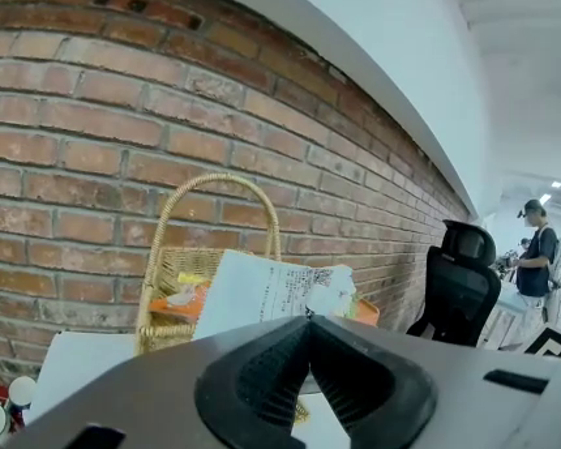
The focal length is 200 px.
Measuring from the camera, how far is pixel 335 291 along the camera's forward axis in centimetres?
12.2

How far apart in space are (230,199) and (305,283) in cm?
31.1

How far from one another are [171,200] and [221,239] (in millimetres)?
219

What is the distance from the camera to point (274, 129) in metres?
0.406

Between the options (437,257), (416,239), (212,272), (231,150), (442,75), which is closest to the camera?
(212,272)

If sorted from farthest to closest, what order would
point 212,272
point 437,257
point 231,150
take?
1. point 437,257
2. point 231,150
3. point 212,272

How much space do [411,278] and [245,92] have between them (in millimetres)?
1289

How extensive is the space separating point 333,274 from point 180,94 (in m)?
0.384

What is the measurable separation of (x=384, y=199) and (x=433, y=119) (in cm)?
34.2

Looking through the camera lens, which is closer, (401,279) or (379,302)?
(379,302)

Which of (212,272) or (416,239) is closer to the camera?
(212,272)

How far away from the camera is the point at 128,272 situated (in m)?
0.324

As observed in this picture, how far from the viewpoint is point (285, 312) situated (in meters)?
0.119

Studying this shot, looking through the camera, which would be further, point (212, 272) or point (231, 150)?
point (231, 150)

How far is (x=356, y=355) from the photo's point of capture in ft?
0.218

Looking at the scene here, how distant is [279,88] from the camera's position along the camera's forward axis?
385 millimetres

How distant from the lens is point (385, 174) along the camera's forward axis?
2.130 feet

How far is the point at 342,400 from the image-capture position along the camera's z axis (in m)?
0.074

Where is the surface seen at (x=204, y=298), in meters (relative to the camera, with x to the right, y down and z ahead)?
(-0.067, 0.064, 0.163)

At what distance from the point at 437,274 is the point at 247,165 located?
100.5cm

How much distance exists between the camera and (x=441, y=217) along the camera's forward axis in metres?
1.143

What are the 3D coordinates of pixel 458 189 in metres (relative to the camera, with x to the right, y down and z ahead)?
(1.246, -0.246, 1.053)

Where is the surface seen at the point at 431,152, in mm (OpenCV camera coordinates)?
(650, -320, 683)
